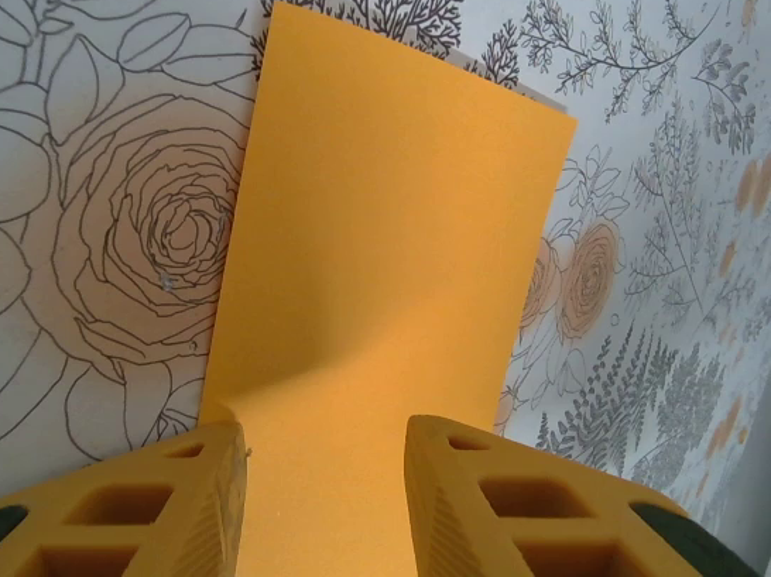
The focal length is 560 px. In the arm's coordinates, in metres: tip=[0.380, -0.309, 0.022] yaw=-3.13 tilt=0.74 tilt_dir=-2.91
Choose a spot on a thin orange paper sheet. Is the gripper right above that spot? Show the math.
Thin orange paper sheet: pixel (383, 251)
Going straight down, the gripper lands at: (290, 421)
Offset right in the picture ≈ 0.022 m
Offset up in the picture ≈ 0.028 m
Picture right, in the arm's axes = (cos(yaw), sin(yaw)) = (cos(-3.13), sin(-3.13)) = (-1.000, -0.012)
Picture up, in the arm's axes = (-sin(yaw), cos(yaw)) = (0.012, -1.000)
Move = offset right × picture right + offset up × picture up = 0.022 × (-1.000, -0.012) + 0.028 × (0.012, -1.000) = (-0.022, -0.028) m
Target = tip + move = (0.380, -0.309) + (-0.022, -0.028) = (0.358, -0.337) m
Length of the move = √((-0.022)² + (-0.028)²) = 0.036 m
Lined up (within 0.02 m)? 0.036 ≥ 0.02, so no
